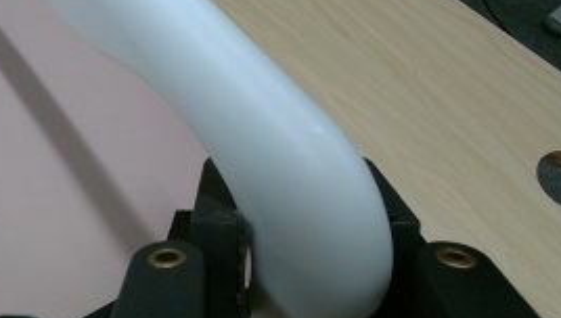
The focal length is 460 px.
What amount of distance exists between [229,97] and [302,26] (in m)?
0.359

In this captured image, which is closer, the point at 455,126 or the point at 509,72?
the point at 455,126

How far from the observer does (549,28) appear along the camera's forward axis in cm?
127.8

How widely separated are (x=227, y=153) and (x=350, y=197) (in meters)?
0.022

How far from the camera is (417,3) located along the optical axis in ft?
1.432

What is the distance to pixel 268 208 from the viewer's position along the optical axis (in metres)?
0.076

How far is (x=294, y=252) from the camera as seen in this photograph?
0.076 metres

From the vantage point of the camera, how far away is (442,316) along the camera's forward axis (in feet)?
0.208

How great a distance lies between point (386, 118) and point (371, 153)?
3.6 centimetres

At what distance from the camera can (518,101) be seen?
0.391m

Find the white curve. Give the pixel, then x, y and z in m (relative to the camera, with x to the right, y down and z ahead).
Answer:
[294,191], at (0.002, 0.005, 0.074)

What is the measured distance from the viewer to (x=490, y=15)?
1305 millimetres

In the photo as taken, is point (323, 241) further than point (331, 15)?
No

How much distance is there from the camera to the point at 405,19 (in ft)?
1.399

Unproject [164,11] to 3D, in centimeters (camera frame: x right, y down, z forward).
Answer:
(-2.0, -2.6, 7.8)

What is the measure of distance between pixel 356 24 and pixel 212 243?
1.242 feet

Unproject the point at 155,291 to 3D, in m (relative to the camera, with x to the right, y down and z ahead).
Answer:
(-0.018, 0.019, 0.063)
